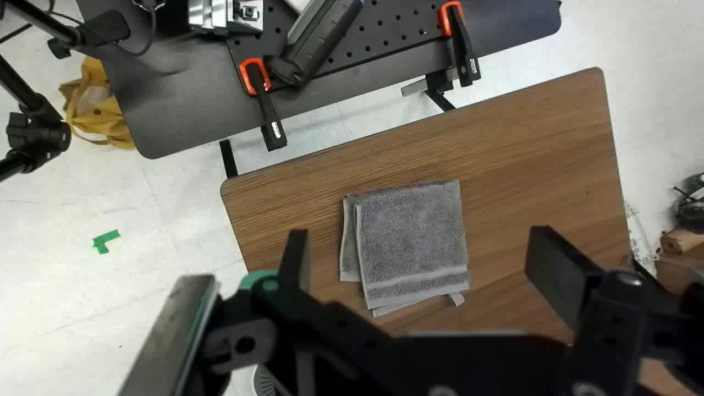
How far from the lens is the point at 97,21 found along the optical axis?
0.44 m

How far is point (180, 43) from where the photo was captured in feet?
1.56

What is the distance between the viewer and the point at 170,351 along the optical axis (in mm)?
87

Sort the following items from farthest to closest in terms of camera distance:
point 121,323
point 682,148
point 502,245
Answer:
point 682,148 → point 121,323 → point 502,245

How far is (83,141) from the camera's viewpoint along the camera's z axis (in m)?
1.10

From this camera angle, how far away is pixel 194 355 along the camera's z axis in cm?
8.8

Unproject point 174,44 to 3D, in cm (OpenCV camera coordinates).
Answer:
(-21.1, -18.3, 47.4)

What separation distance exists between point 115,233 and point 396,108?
36.35 inches

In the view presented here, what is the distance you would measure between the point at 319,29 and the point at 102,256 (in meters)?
1.04

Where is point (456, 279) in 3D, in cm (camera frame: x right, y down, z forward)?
(16.4, 12.8, 64.9)

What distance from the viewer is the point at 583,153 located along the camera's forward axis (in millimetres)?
686

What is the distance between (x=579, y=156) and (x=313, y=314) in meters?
0.71

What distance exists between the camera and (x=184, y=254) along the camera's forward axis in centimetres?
121.6

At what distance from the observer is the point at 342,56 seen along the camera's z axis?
510mm

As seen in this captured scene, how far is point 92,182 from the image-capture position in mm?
1126

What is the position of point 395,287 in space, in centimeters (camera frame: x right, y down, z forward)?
(6.3, 13.5, 62.2)

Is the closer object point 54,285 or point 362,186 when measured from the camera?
point 362,186

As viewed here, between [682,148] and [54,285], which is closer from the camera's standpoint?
[54,285]

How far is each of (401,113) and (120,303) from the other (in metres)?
1.04

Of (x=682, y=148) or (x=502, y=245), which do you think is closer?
(x=502, y=245)

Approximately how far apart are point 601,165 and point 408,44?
16.50 inches

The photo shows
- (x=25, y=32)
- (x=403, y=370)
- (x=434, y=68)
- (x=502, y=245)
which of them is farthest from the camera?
(x=25, y=32)

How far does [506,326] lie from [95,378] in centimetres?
119.1
